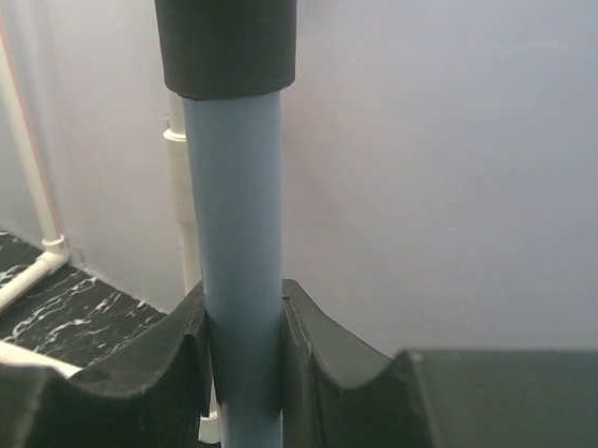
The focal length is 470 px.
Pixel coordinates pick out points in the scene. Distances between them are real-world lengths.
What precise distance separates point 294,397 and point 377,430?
0.181ft

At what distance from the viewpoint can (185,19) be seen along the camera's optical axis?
79mm

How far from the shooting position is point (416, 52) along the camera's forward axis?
34.0cm

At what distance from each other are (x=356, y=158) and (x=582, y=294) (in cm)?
19.3

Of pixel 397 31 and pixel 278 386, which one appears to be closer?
pixel 278 386

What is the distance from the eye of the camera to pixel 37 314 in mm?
610

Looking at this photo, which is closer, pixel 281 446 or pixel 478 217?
pixel 281 446

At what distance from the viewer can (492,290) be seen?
1.262 feet

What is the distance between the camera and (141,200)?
1.858 ft

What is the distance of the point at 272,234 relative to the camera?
0.101m

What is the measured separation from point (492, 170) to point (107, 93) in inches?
16.40

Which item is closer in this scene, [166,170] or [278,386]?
[278,386]

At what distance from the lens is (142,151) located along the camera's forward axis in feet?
1.730

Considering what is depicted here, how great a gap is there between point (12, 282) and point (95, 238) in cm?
13.1

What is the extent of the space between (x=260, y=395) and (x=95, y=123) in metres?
0.528

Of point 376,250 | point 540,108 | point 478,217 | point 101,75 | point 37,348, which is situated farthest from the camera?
point 37,348

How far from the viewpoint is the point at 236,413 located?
11.7 cm

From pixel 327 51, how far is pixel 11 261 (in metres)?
0.633

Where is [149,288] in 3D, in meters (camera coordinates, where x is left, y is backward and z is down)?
(0.212, -0.635, 0.090)

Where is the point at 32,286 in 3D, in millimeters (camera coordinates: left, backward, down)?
(399, -656, 93)

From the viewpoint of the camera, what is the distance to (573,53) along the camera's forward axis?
0.970ft

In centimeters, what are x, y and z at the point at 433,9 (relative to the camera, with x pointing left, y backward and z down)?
(-9.0, -32.2, -14.6)

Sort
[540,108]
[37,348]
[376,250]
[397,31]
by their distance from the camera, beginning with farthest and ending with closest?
[37,348] > [376,250] > [397,31] > [540,108]
